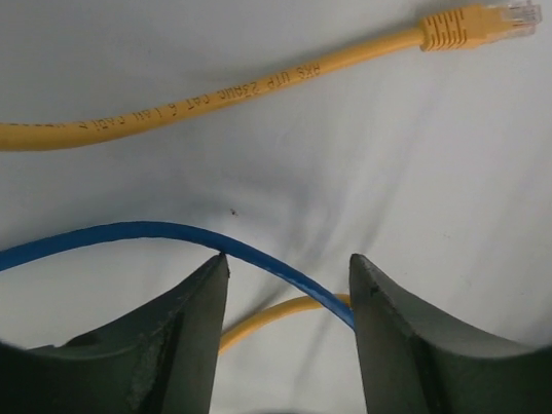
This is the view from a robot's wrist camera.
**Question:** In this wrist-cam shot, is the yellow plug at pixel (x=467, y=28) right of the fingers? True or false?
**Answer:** True.

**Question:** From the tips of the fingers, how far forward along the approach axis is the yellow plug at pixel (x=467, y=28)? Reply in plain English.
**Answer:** The forward distance from the fingertips along the gripper's axis to the yellow plug at pixel (x=467, y=28) is 56mm.

